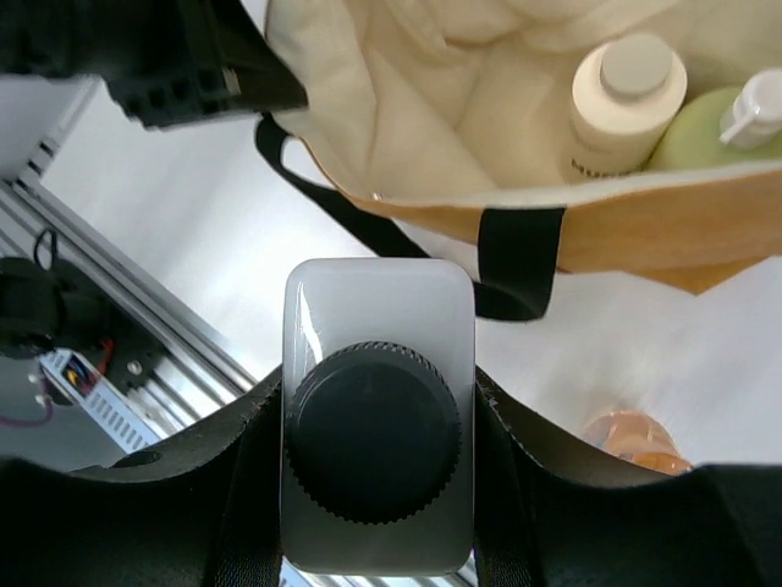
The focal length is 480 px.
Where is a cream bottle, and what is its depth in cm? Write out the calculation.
Pixel: (626, 104)
Endpoints: (570, 101), (672, 118)
Size in the image = sqrt((672 - 570)^2 + (118 - 101)^2) = 103 px
Real size: about 6.3 cm
Depth = focal length * real size / size in the image = 480 * 6.3 / 103 = 29.4 cm
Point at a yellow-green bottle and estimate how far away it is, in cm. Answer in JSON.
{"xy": [721, 127], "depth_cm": 28.2}
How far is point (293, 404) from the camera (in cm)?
9.6
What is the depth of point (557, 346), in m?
0.42
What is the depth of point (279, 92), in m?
0.27
